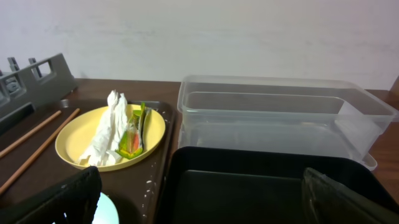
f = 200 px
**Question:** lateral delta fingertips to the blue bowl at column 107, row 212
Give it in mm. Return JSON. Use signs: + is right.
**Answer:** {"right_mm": -97}

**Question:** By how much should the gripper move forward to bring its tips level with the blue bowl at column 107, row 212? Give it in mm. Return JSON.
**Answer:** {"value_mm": 78}

